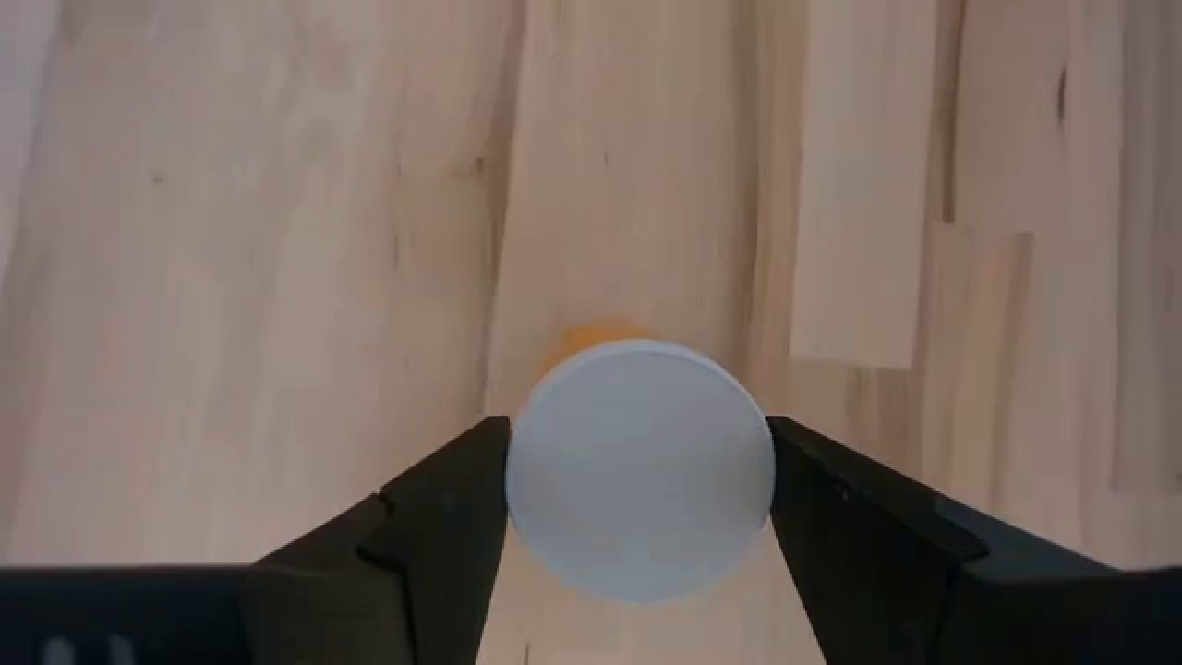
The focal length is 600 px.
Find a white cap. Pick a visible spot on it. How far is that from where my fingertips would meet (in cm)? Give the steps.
Where the fingertips would meet: pixel (645, 436), depth ≈ 10.9 cm
White cap: pixel (641, 455), depth ≈ 9.5 cm
Forward = object depth - fingertip depth = 9.5 - 10.9 = -1.4 cm
Right of the fingertips ≈ -0.2 cm
Down from the fingertips ≈ 0.1 cm
Total distance = √(forward² + right² + down²) = √((-1.4)² + (-0.2)² + 0.1²) = 1.4 cm
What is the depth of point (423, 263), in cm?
18.2
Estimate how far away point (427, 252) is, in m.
0.182
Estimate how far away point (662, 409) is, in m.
0.094
